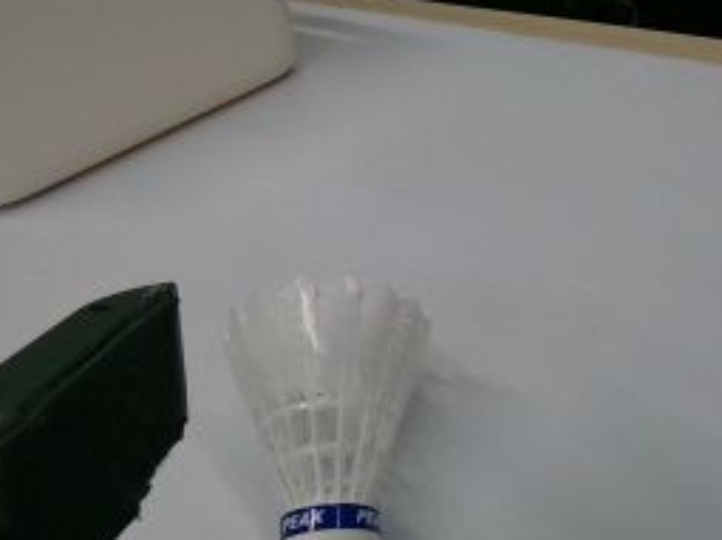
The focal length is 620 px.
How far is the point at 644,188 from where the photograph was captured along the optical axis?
0.880 ft

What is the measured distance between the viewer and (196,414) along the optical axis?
22.0cm

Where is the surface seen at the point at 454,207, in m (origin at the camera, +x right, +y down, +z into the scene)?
(0.044, -0.029, 0.285)

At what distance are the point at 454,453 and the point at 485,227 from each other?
0.376ft

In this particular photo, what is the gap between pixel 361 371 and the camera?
167 millimetres

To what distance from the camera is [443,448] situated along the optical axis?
0.189m

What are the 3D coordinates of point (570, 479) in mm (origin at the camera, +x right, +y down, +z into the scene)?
(60, 60, 171)

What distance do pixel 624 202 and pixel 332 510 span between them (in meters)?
0.188

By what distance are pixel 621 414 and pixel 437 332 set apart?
71mm

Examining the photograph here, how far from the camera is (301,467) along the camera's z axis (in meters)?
0.159

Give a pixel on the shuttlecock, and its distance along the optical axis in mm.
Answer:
(329, 397), 162 mm

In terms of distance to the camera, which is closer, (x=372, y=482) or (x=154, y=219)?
(x=372, y=482)

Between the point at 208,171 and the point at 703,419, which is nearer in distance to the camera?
the point at 703,419

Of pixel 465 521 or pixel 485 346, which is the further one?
pixel 485 346

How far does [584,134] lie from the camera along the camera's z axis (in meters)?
0.313

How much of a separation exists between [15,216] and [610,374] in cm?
32.6

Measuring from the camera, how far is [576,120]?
0.327 m

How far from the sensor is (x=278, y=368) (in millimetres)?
167
